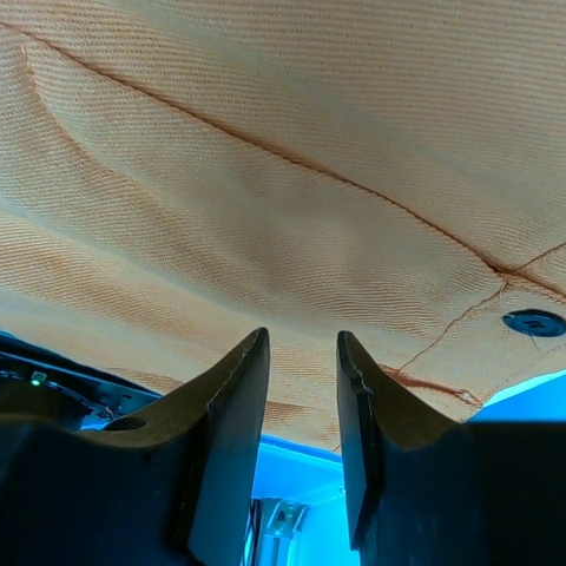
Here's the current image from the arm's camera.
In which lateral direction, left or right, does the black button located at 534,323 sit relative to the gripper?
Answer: Right
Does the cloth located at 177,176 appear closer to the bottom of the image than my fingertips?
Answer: No
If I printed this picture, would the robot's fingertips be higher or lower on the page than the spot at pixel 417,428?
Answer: Higher
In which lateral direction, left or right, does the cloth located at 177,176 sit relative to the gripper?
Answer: Left
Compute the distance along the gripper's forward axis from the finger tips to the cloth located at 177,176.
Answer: About 16 mm
